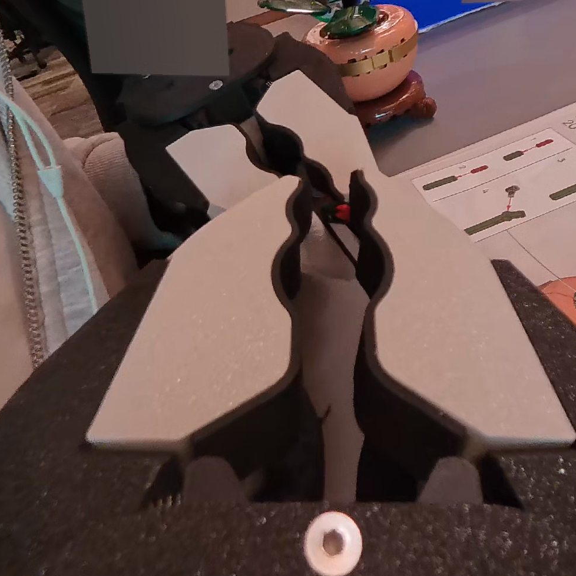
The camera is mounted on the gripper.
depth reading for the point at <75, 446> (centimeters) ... 6.9
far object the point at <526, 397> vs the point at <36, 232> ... point at <36, 232>
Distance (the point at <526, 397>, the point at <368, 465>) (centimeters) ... 12.4
